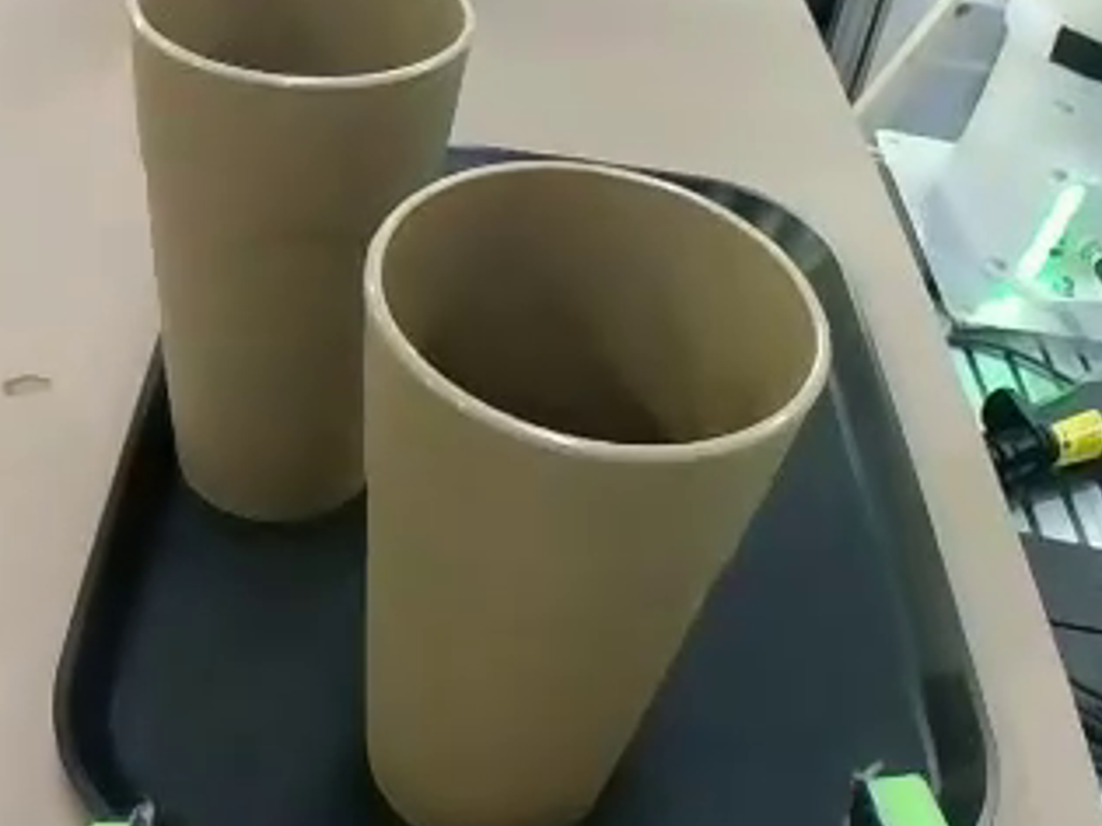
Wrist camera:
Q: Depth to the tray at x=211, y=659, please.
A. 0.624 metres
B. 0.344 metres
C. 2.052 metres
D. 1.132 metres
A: B
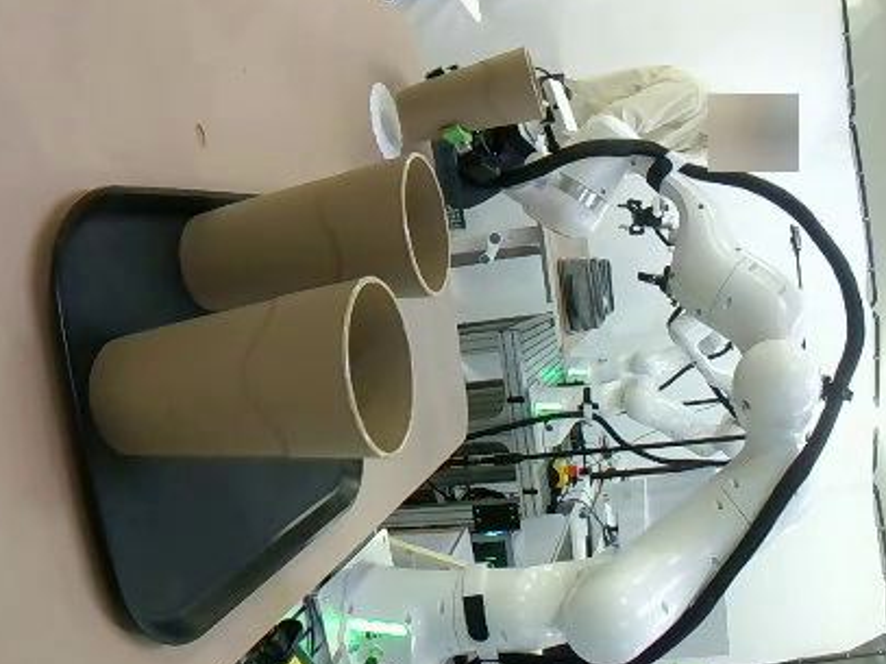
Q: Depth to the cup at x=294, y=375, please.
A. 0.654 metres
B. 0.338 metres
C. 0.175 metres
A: B
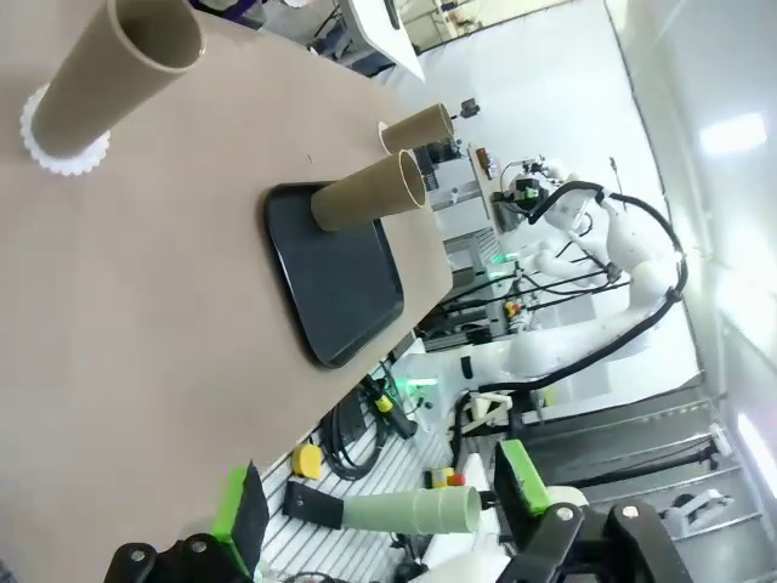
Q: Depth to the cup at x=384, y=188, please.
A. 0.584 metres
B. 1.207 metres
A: A
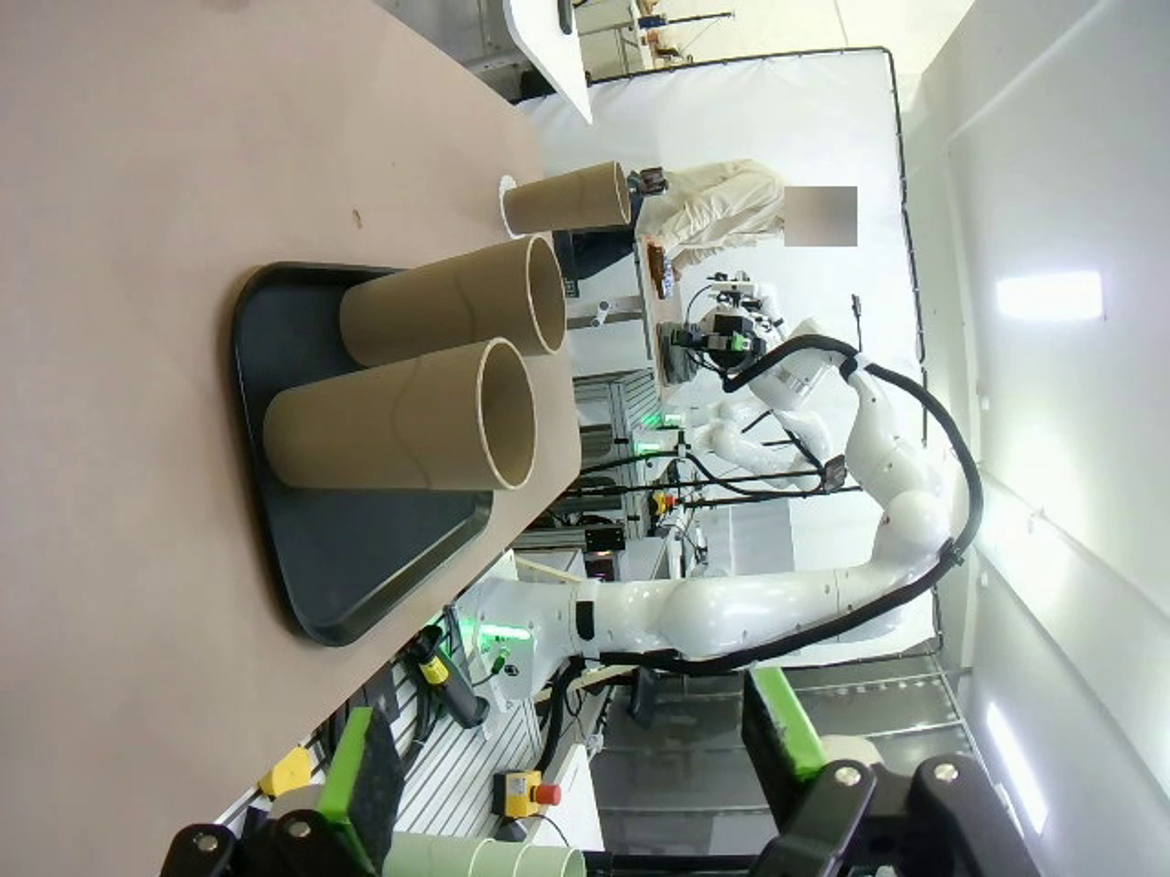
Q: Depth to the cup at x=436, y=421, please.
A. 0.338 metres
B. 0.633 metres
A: A
